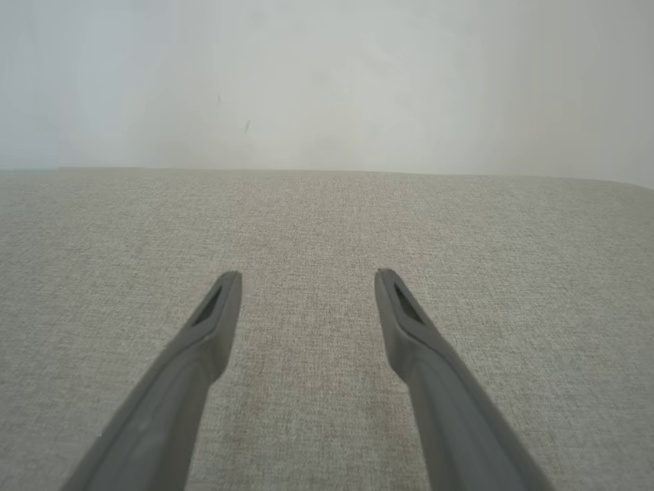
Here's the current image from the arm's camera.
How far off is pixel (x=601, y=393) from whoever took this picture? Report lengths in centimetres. 13.8 centimeters
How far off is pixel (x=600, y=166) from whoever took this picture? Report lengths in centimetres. 48.8 centimeters
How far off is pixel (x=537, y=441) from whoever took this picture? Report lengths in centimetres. 12.2 centimeters
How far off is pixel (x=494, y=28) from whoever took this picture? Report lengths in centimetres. 40.9 centimeters
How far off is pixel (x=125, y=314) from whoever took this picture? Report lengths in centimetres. 16.6 centimeters
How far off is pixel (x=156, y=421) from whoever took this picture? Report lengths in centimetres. 6.0 centimeters
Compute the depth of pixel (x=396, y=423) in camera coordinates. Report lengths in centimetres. 12.7 centimeters
